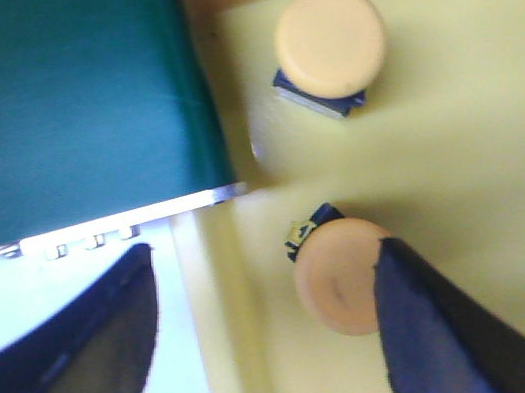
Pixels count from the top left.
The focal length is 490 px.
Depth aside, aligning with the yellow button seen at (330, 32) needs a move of 1.9cm to the right and 4.7cm up.
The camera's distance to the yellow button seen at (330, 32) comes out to 17.0cm.
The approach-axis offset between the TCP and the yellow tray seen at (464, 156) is 12.7cm.
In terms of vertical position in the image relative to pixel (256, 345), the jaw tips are further up.
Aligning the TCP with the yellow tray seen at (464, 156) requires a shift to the right.
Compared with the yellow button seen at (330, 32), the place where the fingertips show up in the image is lower.
